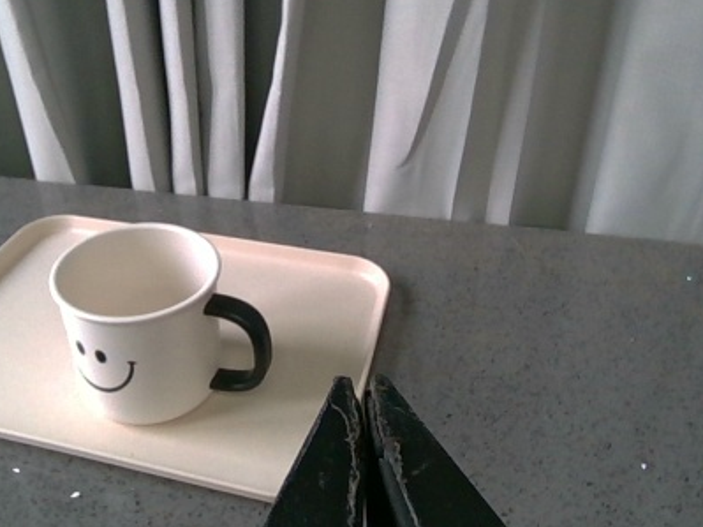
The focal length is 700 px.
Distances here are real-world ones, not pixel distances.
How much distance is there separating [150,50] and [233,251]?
18.1 cm

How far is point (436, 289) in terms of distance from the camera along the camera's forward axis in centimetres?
53.4

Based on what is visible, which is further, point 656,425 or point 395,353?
point 395,353

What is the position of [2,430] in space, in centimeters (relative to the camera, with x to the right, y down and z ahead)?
(-19.6, 9.4, 38.3)

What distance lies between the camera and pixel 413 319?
0.50 metres

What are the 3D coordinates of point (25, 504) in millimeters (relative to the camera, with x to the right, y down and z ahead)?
(-171, 127, 360)

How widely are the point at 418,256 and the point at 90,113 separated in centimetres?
33.1

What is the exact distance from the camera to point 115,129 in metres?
0.64

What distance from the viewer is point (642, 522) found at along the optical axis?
37.2 centimetres

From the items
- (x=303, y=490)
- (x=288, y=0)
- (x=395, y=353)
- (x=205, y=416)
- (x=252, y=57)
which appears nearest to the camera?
(x=303, y=490)

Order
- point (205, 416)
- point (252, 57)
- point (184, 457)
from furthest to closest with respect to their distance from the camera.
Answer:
point (252, 57) > point (205, 416) > point (184, 457)

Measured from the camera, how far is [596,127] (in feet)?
1.88

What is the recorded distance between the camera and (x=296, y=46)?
1.784 ft

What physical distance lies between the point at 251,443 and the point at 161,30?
1.121 ft

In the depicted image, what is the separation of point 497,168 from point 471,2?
0.15 metres

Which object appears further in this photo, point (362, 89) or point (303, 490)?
point (362, 89)

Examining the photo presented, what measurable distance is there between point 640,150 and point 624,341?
0.16 meters

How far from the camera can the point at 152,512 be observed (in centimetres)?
36.2

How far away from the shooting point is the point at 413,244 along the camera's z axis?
0.58m

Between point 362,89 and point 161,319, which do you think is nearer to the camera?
point 161,319

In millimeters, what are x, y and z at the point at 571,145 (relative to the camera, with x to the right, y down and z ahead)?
(182, -98, 590)

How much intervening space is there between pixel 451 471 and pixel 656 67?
50.6 cm

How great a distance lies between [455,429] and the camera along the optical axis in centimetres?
41.9
